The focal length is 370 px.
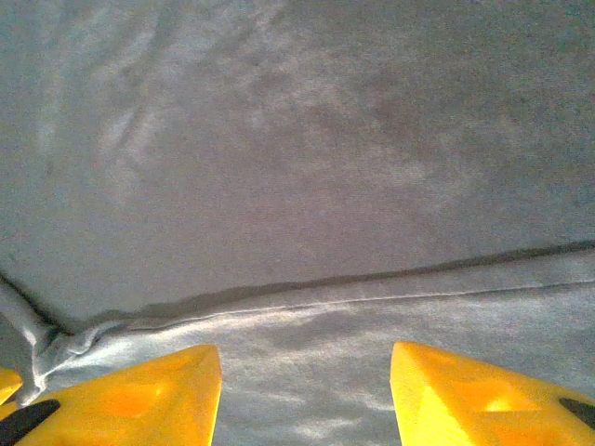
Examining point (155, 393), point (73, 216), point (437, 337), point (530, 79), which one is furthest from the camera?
point (73, 216)

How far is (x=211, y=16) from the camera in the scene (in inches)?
7.11

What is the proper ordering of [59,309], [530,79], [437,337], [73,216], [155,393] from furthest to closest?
[59,309], [73,216], [437,337], [530,79], [155,393]

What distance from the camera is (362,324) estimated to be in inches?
6.92

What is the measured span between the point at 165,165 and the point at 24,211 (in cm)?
14.4

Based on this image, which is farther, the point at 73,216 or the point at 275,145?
the point at 73,216

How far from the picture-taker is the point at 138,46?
0.202 m

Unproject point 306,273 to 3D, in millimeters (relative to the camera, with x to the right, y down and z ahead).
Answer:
(5, 23, 184)

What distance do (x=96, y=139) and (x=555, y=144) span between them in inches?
9.48

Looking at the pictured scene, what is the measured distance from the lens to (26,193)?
10.47 inches

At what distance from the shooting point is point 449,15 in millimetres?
140

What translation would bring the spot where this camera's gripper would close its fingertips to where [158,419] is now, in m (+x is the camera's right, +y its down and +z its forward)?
(-0.024, -0.003, -0.034)

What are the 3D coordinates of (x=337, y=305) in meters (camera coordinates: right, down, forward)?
(0.020, 0.038, 0.179)

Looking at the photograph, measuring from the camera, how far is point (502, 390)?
2.70 inches

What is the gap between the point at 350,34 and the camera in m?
0.156

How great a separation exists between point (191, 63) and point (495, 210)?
0.161 metres

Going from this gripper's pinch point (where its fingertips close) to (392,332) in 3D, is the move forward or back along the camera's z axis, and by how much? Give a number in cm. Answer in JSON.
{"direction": "forward", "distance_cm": 7.7}

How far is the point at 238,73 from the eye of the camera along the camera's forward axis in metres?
0.180

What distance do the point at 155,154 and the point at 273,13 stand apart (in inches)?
3.93

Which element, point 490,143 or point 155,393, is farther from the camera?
point 490,143

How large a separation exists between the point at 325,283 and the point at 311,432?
0.086 meters

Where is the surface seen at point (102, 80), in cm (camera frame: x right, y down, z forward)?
(-11.6, -8.8, 21.7)

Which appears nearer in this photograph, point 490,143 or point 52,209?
point 490,143

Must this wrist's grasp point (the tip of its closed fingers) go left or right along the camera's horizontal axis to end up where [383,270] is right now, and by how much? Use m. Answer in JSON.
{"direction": "right", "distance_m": 0.037}

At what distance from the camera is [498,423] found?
2.25 inches

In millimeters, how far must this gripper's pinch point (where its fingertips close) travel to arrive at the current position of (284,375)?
117
